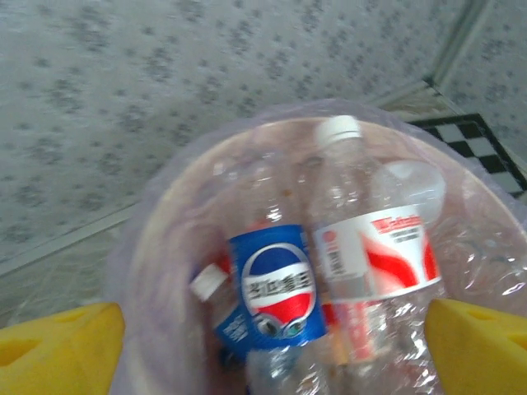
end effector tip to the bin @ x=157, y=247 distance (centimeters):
14.1
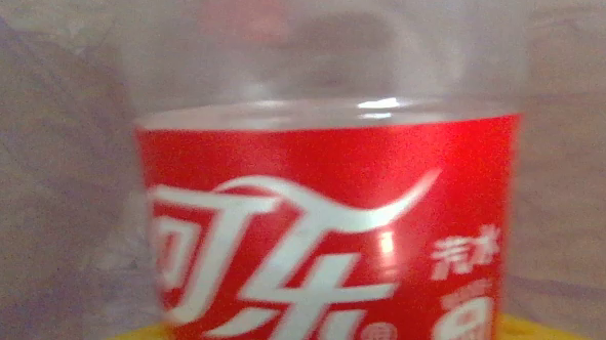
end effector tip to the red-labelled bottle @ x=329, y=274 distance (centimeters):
4.5
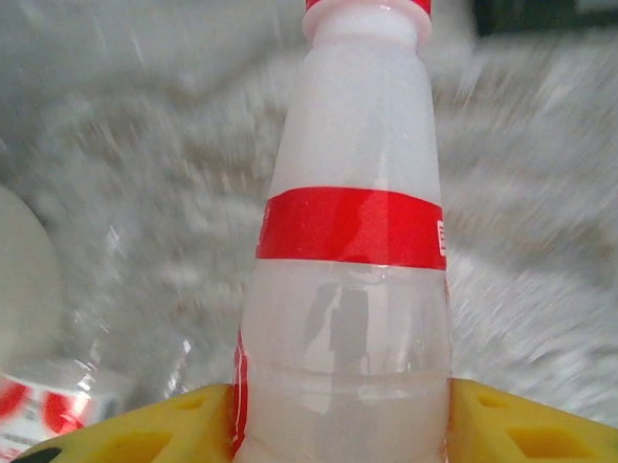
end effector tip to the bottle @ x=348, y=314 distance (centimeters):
2.8
